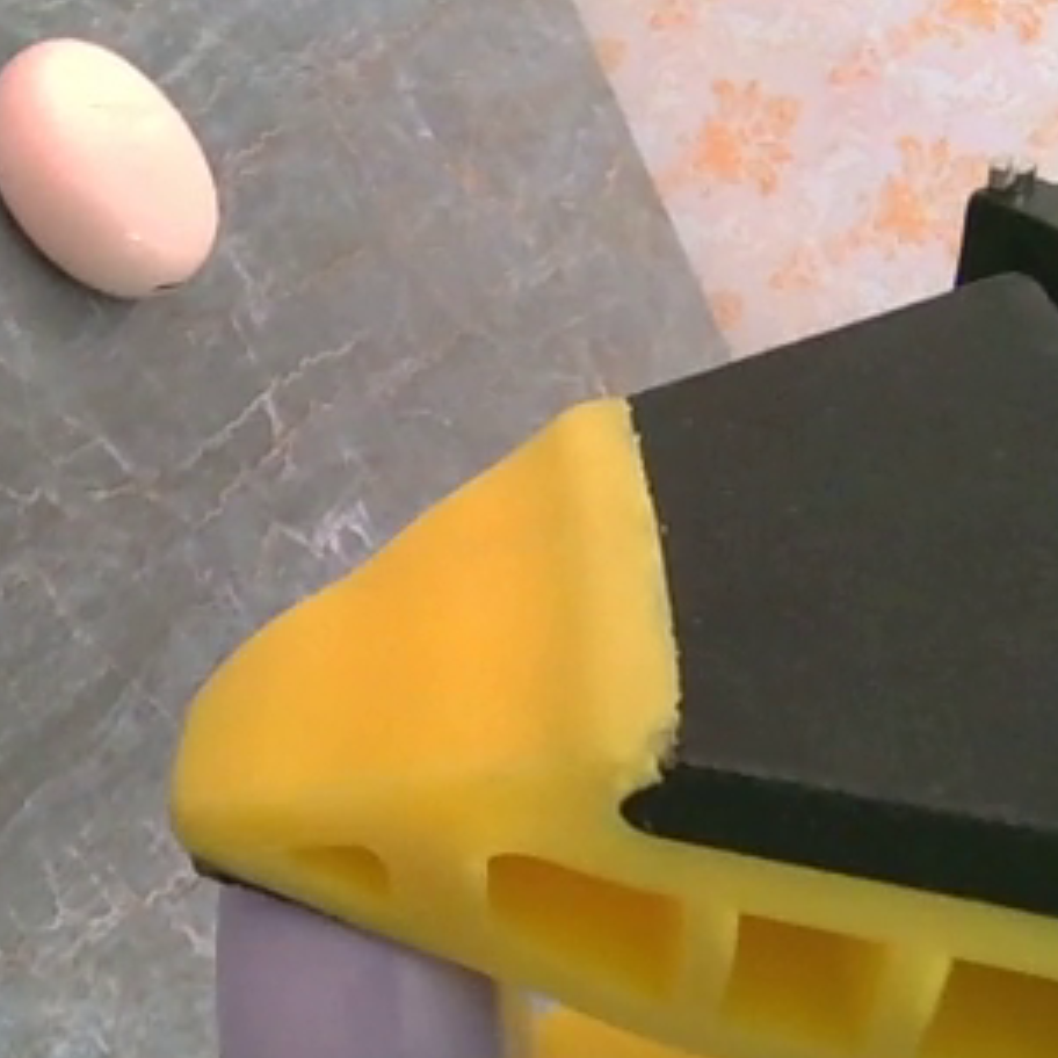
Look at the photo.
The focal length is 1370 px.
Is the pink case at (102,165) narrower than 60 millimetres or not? Yes.
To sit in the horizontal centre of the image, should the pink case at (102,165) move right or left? Right.
